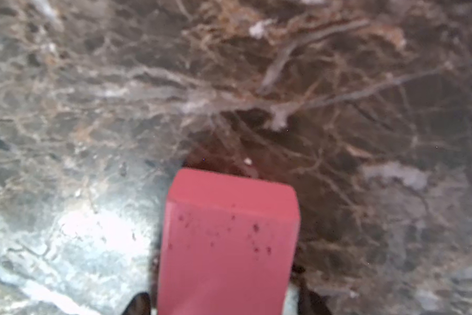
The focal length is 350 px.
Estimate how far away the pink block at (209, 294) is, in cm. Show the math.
Physical size ≈ 2.8 cm
Opposite edges: (157, 289), (283, 302)
Size in the image = √((283 − 157)² + (302 − 289)²) = 127 px
Depth = focal length × physical size / size in the image = 350 × 2.8 / 127 = 7.7 cm
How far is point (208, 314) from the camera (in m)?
0.079
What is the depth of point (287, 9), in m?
0.076
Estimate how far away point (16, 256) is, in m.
0.098
